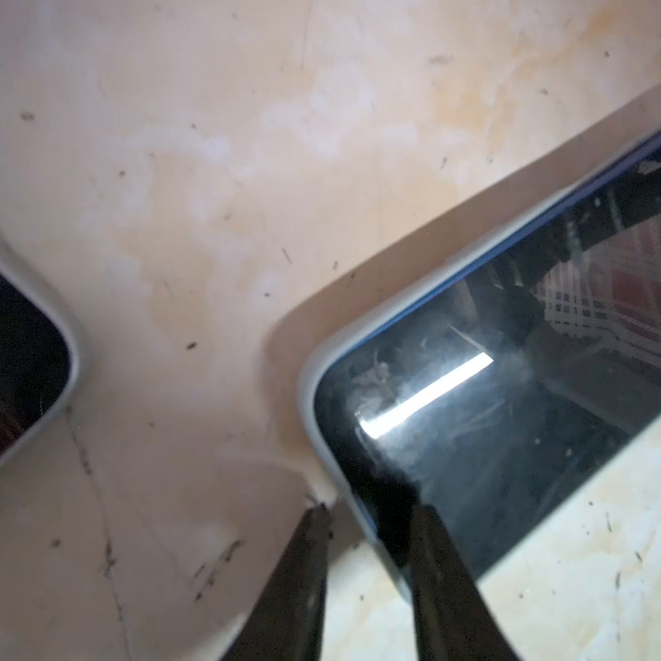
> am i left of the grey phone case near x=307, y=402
no
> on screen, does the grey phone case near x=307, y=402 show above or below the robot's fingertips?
above
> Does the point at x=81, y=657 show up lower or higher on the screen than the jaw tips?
lower
